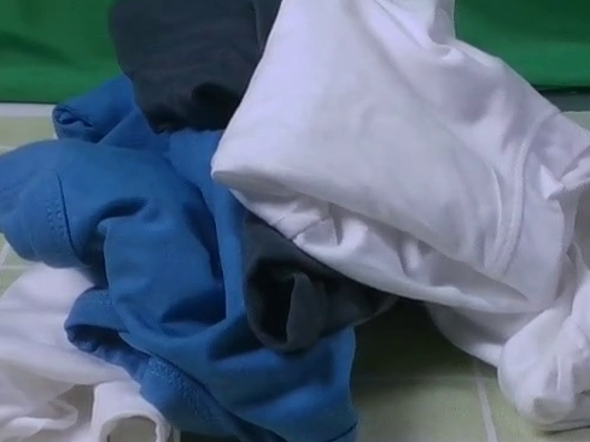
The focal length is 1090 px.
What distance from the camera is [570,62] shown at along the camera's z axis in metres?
0.63

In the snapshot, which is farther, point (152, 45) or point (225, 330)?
point (152, 45)

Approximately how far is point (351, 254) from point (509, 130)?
0.293 feet

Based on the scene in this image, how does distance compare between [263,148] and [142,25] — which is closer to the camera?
[263,148]

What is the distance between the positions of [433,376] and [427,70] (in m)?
0.11

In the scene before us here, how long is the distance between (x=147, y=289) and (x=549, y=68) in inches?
14.31

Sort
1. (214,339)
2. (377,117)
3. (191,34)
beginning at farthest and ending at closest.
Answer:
(191,34), (377,117), (214,339)

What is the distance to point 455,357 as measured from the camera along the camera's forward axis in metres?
0.40

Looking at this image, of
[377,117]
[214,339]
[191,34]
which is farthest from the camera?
[191,34]

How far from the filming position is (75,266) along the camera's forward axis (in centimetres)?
37.4

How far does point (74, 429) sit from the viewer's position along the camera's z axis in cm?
34.8

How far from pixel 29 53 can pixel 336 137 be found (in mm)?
337

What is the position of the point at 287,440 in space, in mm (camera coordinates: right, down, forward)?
(-2, 69, 338)

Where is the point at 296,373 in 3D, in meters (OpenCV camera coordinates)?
(0.000, 0.047, 0.331)

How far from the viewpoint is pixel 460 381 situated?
385 mm

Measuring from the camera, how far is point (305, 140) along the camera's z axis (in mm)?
356

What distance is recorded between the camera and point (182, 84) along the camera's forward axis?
0.40m

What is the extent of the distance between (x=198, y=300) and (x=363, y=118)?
0.09 meters

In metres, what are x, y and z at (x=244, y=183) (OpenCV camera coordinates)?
(-0.016, -0.012, 0.352)

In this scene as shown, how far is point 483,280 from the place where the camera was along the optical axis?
1.213 ft

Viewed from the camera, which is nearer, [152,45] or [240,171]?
[240,171]

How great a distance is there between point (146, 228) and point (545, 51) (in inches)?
14.34

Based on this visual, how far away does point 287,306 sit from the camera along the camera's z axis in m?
0.33
